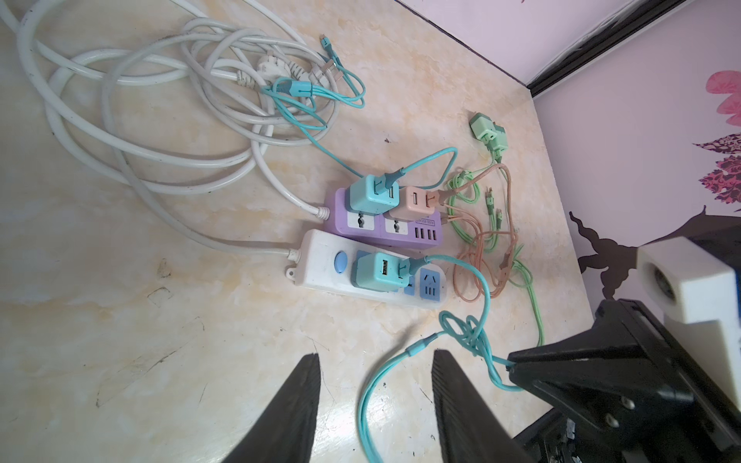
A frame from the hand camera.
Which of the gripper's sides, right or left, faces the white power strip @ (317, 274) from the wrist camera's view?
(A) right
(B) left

(B) left

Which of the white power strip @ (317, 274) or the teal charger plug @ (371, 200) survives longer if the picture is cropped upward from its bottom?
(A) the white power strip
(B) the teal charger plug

(B) the teal charger plug

